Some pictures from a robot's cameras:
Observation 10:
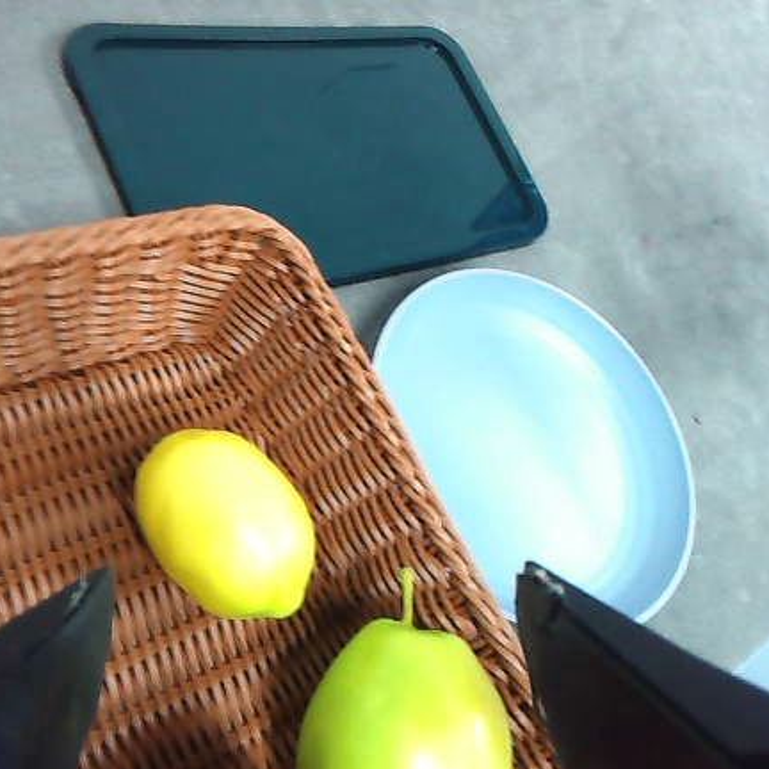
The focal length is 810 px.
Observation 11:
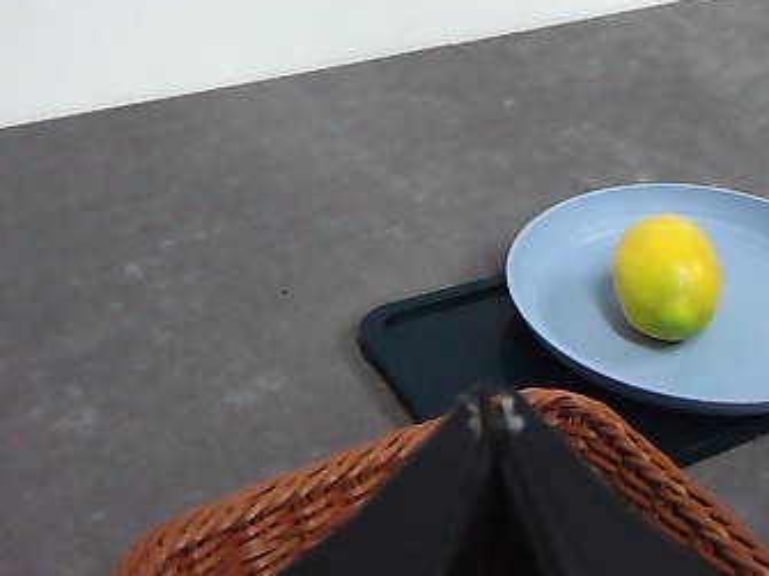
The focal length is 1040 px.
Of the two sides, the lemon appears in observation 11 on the right.
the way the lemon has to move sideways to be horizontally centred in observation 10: right.
